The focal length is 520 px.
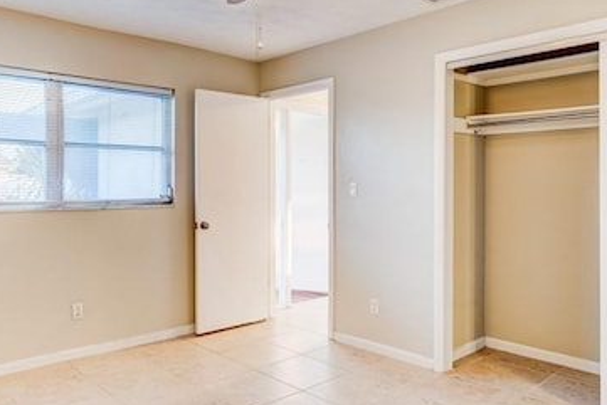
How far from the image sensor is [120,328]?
403 centimetres

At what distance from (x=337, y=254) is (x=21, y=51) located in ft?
9.40

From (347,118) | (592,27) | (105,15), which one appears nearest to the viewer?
(592,27)

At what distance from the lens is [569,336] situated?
12.9 feet

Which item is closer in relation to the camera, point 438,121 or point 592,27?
point 592,27

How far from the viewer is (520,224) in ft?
13.7

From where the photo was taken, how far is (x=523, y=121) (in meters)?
3.92

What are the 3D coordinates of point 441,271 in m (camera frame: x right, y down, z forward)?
(0.95, 0.48, 3.71)

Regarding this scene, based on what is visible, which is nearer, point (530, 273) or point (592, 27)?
point (592, 27)

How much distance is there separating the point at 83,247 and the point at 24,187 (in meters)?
0.62

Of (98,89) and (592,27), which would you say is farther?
(98,89)

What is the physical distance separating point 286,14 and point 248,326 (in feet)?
9.02

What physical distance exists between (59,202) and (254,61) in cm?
234

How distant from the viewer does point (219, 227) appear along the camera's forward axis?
15.0 feet

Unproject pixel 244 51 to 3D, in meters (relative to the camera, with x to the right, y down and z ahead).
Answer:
(-0.55, -1.38, 4.63)

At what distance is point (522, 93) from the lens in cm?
416

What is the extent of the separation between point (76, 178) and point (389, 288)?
2515 mm

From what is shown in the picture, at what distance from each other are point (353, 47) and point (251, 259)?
210 cm

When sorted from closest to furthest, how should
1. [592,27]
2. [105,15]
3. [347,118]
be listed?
[592,27] → [105,15] → [347,118]

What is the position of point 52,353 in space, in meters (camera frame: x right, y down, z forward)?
(-1.84, 1.11, 3.66)

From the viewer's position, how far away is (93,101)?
152 inches

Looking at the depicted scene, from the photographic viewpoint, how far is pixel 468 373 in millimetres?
3714

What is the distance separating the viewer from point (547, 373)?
376 centimetres
